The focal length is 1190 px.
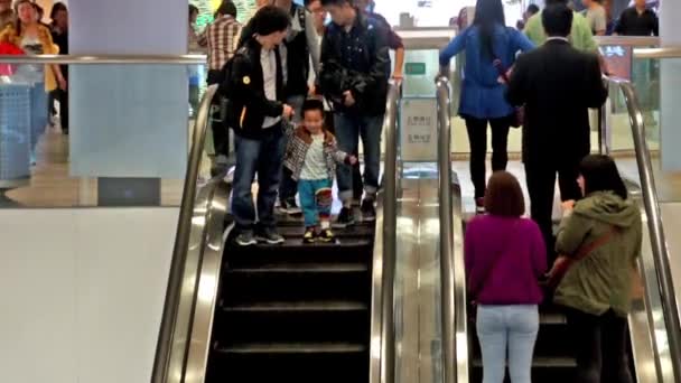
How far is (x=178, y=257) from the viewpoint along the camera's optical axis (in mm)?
6297

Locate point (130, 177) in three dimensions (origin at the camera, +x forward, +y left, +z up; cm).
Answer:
(862, 151, 10)

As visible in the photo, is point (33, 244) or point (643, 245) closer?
point (643, 245)

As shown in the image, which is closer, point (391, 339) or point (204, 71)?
point (391, 339)

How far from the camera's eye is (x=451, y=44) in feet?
26.0

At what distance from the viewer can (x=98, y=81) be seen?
8586mm

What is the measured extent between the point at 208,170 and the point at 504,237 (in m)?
2.69

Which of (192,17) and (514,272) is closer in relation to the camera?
(514,272)

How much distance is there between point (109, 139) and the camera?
863 centimetres

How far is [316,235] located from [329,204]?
0.21m

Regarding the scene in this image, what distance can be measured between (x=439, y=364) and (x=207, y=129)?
210 cm

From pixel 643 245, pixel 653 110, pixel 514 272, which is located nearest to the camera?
pixel 514 272

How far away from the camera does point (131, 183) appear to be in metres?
8.62

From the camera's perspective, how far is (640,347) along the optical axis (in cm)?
629

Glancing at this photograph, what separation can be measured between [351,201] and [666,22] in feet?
9.58

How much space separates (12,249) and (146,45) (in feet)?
5.84

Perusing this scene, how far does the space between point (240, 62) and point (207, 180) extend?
90 centimetres

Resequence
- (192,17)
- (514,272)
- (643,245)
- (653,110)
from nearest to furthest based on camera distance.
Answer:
(514,272) < (643,245) < (653,110) < (192,17)

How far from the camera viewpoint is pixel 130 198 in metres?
8.61

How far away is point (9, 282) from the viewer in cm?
878

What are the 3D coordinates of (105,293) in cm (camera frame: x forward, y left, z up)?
(869, 171, -75)

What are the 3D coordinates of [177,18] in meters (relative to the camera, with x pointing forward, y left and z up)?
(8.77, 1.20, 1.27)

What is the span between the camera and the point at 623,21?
1193 cm
